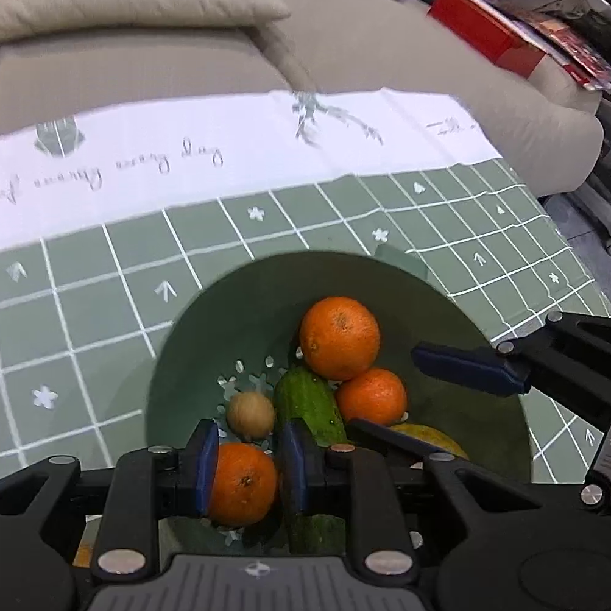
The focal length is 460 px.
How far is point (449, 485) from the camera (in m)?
0.083
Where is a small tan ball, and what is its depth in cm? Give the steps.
Position in the image: (250, 415)
Opposite edges: (226, 420), (275, 412)
Size in pixels = √((275 − 226)² + (420 − 412)²) = 50 px
Actual size ≈ 2.7 cm
Distance from the camera = focal length × actual size ÷ size in pixels = 460 × 2.7 ÷ 50 = 24.8 cm
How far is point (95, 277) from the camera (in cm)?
29.3
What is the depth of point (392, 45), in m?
0.632
